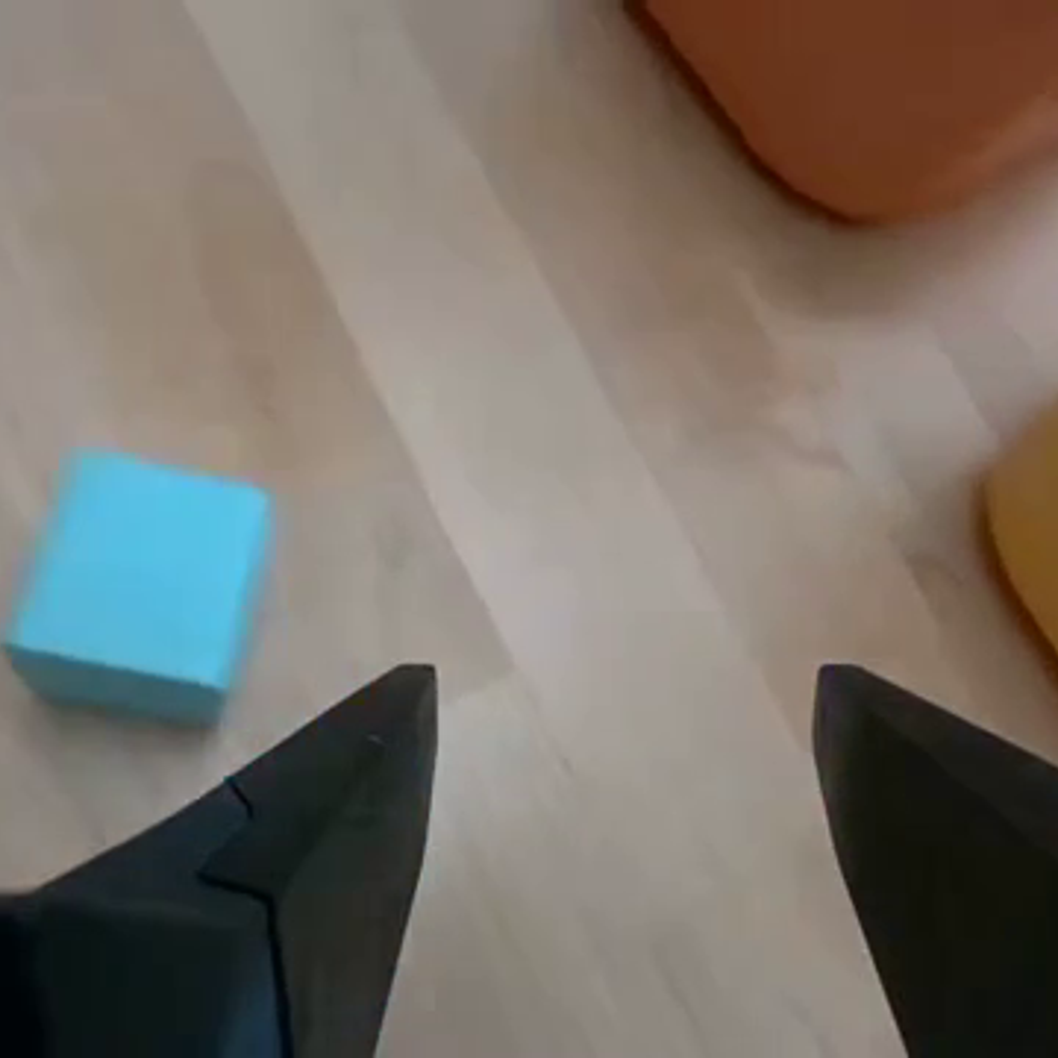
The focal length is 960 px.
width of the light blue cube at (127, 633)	3 centimetres
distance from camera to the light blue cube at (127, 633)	13 centimetres
